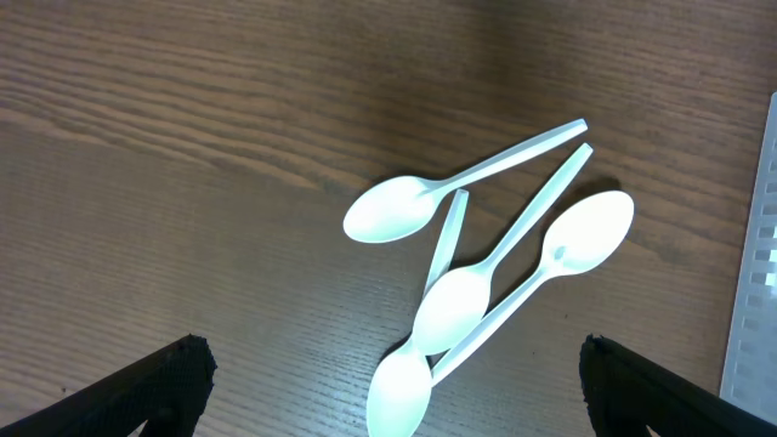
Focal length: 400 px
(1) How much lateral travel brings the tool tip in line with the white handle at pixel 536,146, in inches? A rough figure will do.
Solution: 4 in right
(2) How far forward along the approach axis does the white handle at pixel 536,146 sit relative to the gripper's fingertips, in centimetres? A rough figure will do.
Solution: 18 cm
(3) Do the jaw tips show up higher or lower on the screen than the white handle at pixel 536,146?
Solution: lower
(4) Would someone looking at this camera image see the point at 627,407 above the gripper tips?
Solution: no
